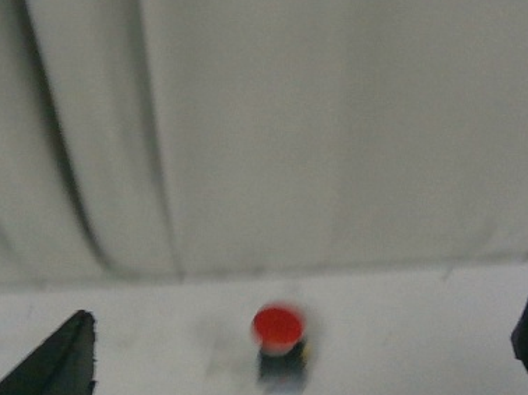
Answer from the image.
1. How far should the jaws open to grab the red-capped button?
approx. 3.5 cm
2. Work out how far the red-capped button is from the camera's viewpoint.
approx. 39.0 cm
